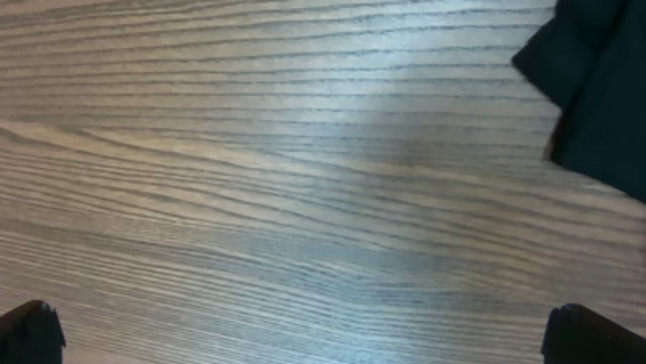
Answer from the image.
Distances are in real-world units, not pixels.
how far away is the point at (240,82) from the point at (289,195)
approximately 7.8 cm
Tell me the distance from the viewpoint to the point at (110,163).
approximately 34.7 cm
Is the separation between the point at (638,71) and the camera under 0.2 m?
no
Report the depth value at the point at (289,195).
approximately 32.8 cm
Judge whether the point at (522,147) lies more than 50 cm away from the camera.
no
